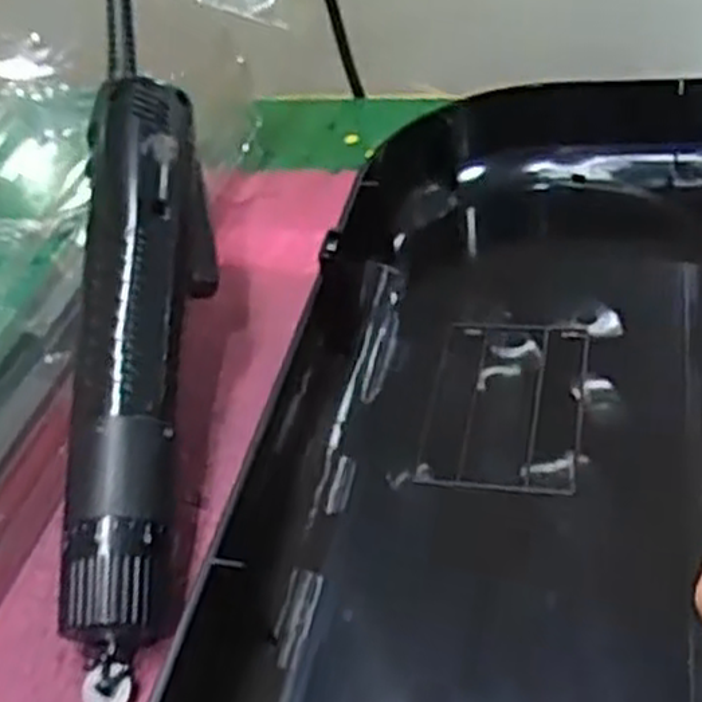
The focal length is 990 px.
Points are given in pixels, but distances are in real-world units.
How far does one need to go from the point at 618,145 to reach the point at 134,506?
24.9 centimetres

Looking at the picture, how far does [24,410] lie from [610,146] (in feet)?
0.833

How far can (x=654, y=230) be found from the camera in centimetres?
39.8

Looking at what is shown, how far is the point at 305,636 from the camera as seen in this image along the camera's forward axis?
0.921ft

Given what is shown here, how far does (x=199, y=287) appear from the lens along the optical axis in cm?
34.4

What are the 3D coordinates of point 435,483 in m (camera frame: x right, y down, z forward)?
(0.026, 0.042, 0.313)

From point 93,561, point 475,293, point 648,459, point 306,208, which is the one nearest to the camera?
point 93,561

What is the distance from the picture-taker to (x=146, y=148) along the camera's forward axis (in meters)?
0.341

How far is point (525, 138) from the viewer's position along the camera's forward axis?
41.5cm

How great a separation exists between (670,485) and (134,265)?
7.10 inches

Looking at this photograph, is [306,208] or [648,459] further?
[306,208]

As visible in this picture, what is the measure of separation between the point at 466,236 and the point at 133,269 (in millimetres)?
160

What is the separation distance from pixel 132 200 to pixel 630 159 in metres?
0.206

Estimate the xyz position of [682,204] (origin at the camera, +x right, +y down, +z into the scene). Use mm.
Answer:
(132, -59, 399)

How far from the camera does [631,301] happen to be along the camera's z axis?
366mm

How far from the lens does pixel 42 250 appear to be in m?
0.382

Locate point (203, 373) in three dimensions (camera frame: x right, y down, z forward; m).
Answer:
(-0.056, 0.009, 0.373)

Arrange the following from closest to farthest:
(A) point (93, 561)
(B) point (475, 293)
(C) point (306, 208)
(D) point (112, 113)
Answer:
(A) point (93, 561), (D) point (112, 113), (B) point (475, 293), (C) point (306, 208)

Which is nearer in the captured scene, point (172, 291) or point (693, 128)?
point (172, 291)

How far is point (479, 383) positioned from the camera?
0.346 m

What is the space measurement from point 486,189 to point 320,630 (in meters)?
0.208

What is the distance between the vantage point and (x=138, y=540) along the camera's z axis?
284 millimetres
